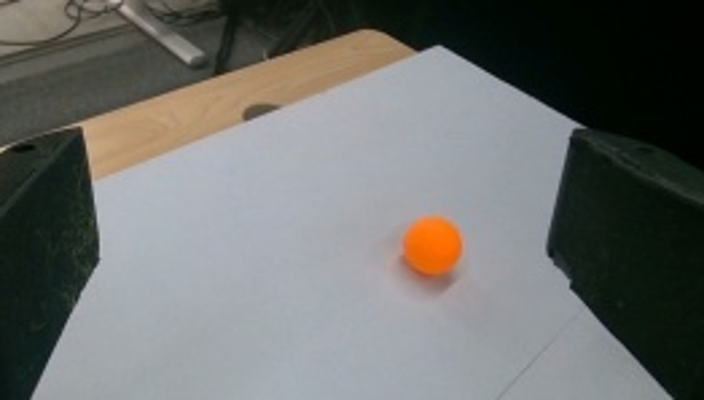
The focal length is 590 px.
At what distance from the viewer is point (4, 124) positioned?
1.48m

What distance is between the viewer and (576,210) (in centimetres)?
10.2

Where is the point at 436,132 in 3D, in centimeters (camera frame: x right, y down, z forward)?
(7.8, -6.3, 56.7)

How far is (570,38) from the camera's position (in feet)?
4.38

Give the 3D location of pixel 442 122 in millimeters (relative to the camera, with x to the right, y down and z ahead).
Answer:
(86, -76, 583)

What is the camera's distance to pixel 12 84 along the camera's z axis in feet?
5.33

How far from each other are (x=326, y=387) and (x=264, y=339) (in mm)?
47

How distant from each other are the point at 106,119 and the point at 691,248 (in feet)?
1.70

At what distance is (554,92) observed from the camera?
1403 millimetres

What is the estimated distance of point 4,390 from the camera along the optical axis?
0.224 ft

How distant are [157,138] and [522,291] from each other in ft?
1.08

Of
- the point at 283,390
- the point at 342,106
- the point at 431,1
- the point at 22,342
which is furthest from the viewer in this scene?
the point at 431,1

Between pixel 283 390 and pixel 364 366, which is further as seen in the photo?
pixel 364 366

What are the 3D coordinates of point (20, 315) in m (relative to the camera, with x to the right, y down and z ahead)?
(-0.044, 0.015, 0.072)

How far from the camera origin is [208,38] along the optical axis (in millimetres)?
2049

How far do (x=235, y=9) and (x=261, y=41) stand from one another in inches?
6.17

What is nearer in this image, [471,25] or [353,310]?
[353,310]

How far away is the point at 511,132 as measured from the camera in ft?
1.95

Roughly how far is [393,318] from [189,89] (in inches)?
13.12

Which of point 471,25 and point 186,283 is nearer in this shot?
point 186,283

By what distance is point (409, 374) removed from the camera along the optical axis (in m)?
0.35

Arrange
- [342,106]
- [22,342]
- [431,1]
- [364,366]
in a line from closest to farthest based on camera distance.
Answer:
[22,342]
[364,366]
[342,106]
[431,1]

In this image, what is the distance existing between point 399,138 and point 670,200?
46.5cm
